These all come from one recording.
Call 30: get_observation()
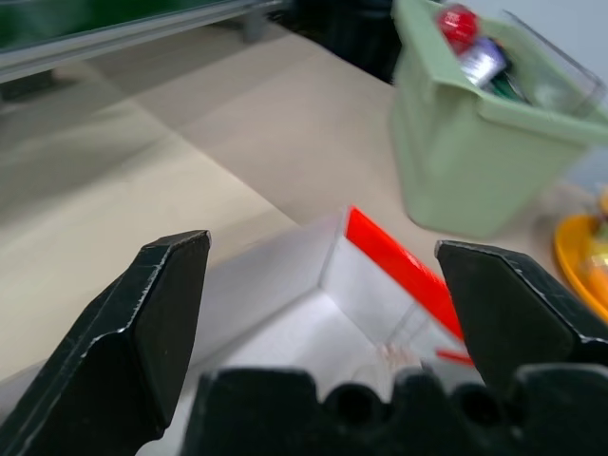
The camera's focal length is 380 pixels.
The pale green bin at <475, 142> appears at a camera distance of 30.7 centimeters.
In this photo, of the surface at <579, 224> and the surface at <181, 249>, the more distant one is the surface at <579, 224>.
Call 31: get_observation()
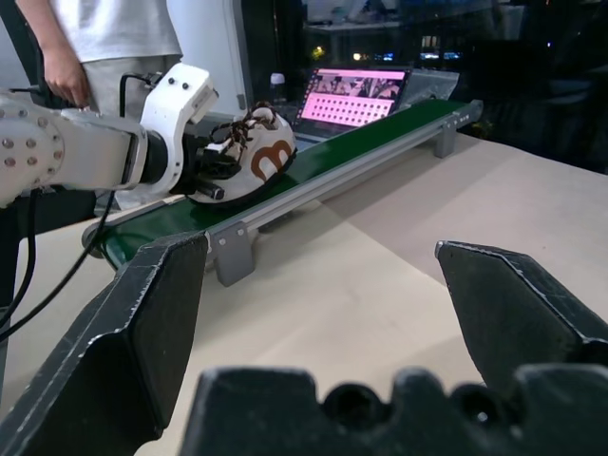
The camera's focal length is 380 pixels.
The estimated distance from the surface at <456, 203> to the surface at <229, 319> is 33.9 centimeters.
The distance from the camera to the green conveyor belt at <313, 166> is 48.1 centimeters.
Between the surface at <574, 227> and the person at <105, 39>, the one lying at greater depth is the person at <105, 39>.
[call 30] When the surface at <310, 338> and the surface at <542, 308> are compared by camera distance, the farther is the surface at <310, 338>.
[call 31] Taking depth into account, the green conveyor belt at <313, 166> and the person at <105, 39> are 79.7 centimeters apart.
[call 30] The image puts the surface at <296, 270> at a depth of 24.6 centimeters.
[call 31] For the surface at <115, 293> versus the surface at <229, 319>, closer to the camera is the surface at <115, 293>.
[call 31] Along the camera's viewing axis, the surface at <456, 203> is 51.2 centimeters out.
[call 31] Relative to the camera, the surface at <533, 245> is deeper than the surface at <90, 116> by 13.7 centimeters.
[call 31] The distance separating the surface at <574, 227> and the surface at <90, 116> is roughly 51.8 centimeters.
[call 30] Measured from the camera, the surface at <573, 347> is 5.9 centimeters away.
